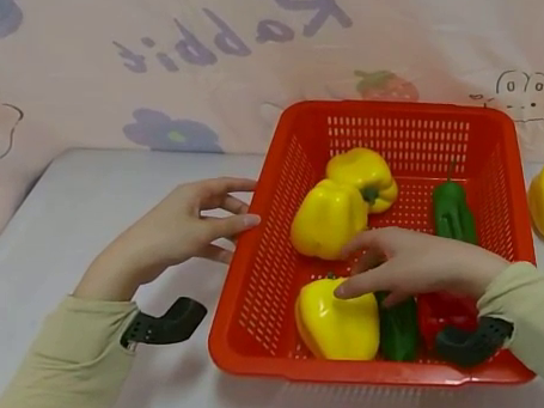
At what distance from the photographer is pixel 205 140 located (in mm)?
745

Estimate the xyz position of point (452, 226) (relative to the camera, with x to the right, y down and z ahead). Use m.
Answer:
(0.191, 0.030, 0.588)

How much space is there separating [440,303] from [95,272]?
27.3 centimetres

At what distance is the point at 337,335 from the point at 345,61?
11.97 inches

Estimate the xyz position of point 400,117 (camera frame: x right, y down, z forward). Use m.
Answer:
(0.144, -0.111, 0.634)

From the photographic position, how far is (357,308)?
1.683 feet

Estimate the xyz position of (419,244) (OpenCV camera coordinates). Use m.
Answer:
(0.114, 0.037, 0.435)

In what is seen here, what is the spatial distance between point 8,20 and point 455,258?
489mm

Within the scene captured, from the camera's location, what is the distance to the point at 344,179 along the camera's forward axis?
613 millimetres

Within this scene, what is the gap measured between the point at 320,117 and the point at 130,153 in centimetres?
26.8

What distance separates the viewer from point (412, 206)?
66.5 cm

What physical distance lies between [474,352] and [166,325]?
23.6cm

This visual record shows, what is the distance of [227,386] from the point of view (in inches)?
22.00

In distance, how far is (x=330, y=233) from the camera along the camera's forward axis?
567 mm

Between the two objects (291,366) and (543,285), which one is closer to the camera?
(543,285)

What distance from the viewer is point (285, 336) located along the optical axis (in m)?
0.566

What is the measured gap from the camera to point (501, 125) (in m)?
0.577

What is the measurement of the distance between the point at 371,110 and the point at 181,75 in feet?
0.685

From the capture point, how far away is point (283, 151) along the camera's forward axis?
23.93 inches
